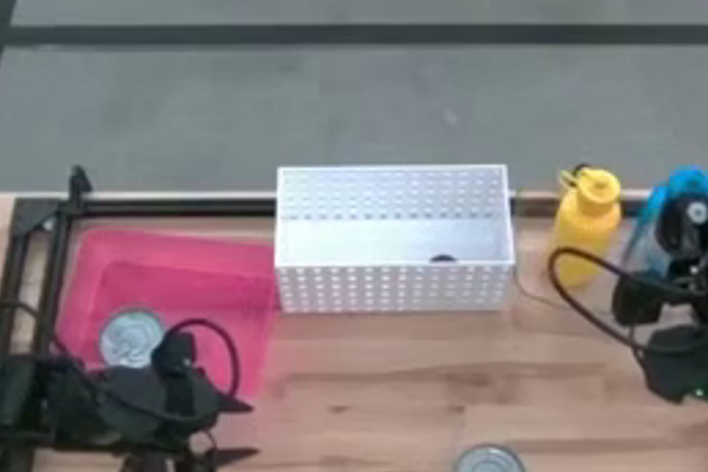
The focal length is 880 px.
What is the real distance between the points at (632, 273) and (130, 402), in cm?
45.9
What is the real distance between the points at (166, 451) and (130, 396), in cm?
12.3
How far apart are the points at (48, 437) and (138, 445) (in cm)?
9.8
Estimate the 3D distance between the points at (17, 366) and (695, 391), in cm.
56.9
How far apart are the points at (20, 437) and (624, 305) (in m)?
0.546
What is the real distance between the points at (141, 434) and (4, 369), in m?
0.134
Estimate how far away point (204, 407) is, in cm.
80.0
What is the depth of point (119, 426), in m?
0.724
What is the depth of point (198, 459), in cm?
84.4
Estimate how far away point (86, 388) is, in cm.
71.8
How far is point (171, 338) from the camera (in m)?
0.877
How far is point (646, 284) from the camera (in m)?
0.787
